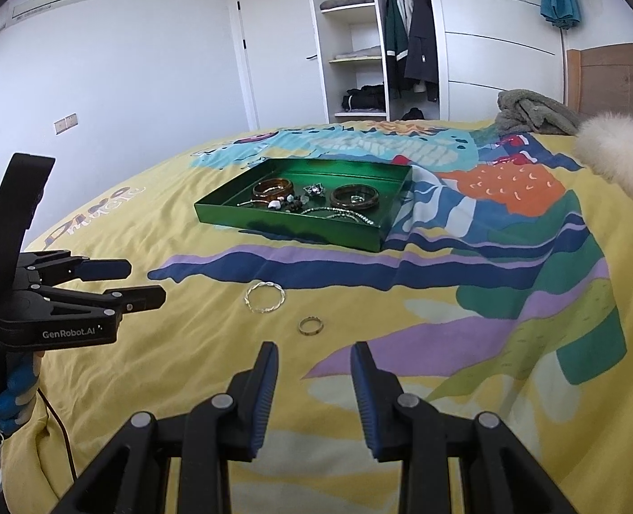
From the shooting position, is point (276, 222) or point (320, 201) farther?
point (320, 201)

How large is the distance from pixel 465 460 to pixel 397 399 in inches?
1.25

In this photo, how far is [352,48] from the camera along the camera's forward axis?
167.1cm

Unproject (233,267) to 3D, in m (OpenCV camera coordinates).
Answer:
(-0.095, 0.011, 0.307)

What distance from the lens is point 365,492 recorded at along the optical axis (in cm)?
10.9

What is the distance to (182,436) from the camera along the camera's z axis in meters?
0.062

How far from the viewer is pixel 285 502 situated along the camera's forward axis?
0.110 metres

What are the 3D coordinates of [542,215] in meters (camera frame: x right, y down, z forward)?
(0.278, -0.057, 0.252)

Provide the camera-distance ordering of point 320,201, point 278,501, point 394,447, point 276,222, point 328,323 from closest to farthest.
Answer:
point 394,447, point 278,501, point 328,323, point 276,222, point 320,201

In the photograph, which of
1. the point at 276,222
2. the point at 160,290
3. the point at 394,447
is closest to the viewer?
the point at 394,447

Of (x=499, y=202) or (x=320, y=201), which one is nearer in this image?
(x=499, y=202)

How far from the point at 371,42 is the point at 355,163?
1.887 metres

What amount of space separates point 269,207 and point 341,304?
0.227 m

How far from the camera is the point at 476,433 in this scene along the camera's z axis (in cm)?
5.7

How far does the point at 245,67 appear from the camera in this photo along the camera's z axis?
85.18 inches

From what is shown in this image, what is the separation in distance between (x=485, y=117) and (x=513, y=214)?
1300 mm

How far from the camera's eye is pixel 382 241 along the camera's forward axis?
310 mm

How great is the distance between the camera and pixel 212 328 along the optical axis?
0.789 ft

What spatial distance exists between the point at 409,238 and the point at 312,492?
262 millimetres

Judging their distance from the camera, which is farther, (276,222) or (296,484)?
(276,222)

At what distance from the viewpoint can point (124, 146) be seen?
152.0 cm

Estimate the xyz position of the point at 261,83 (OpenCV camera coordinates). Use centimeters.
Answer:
(-51.7, -167.5, 223.2)

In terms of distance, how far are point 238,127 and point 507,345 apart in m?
2.834
